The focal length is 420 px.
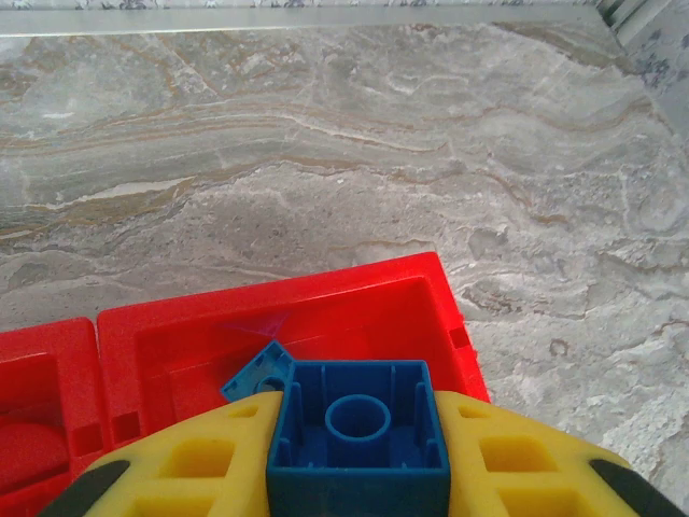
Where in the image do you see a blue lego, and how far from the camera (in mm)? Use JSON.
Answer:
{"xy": [359, 425], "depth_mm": 89}

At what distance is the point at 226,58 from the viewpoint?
0.27m

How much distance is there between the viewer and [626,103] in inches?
14.66

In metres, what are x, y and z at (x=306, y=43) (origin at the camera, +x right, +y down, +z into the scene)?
(-0.030, -0.151, 0.295)

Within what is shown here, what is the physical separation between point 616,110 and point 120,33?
15.34 inches

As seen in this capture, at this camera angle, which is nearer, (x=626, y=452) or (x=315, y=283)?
(x=315, y=283)

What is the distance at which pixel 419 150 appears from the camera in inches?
11.28

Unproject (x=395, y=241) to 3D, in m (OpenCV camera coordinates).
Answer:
(0.028, -0.010, 0.255)

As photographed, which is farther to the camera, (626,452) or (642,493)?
(626,452)

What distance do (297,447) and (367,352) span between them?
0.438ft

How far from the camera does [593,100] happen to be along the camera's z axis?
0.36 m

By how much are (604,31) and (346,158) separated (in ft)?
1.08

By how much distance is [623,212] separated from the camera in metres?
0.32

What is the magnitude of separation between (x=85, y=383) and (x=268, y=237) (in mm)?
129

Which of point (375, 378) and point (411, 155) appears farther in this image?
point (411, 155)

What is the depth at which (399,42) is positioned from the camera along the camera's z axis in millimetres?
321

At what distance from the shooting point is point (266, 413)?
80mm

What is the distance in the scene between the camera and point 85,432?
0.371 feet
